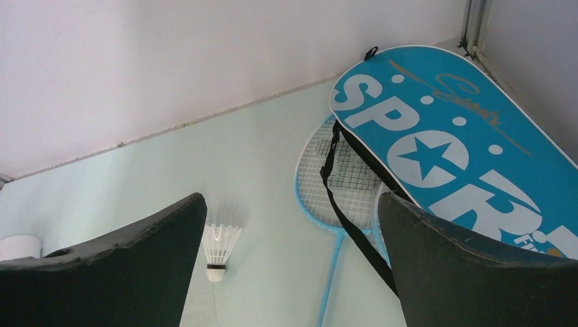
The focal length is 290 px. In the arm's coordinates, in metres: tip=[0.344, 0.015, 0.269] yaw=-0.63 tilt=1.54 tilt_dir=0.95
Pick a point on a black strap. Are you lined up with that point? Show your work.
Black strap: at (374, 258)
Going straight down, the gripper lands at: (364, 306)
Offset right in the picture ≈ 0.021 m
Offset up in the picture ≈ 0.050 m
Picture right, in the arm's axes = (cos(yaw), sin(yaw)) = (cos(-0.63), sin(-0.63)) = (0.808, -0.589)
Picture up, in the arm's axes = (-sin(yaw), cos(yaw)) = (0.589, 0.808)
Move = offset right * picture right + offset up * picture up = 0.021 * (0.808, -0.589) + 0.050 * (0.589, 0.808) = (0.046, 0.028) m
Goal = tip + move = (0.344, 0.015) + (0.046, 0.028) = (0.390, 0.043) m
Length of the move = sqrt(0.046^2 + 0.028^2) = 0.054 m
Lined up (within 0.02 m)? 0.054 >= 0.02, so no
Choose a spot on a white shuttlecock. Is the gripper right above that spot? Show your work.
White shuttlecock: at (219, 235)
Going straight down, the gripper lands at: (364, 306)
Offset right in the picture ≈ -0.182 m
Offset up in the picture ≈ 0.096 m
Picture right, in the arm's axes = (cos(yaw), sin(yaw)) = (cos(-0.63), sin(-0.63)) = (0.808, -0.589)
Picture up, in the arm's axes = (-sin(yaw), cos(yaw)) = (0.589, 0.808)
Move = offset right * picture right + offset up * picture up = -0.182 * (0.808, -0.589) + 0.096 * (0.589, 0.808) = (-0.091, 0.185) m
Goal = tip + move = (0.344, 0.015) + (-0.091, 0.185) = (0.253, 0.200) m
Length of the move = sqrt((-0.091)^2 + 0.185^2) = 0.206 m
Lined up (within 0.02 m)? 0.206 >= 0.02, so no
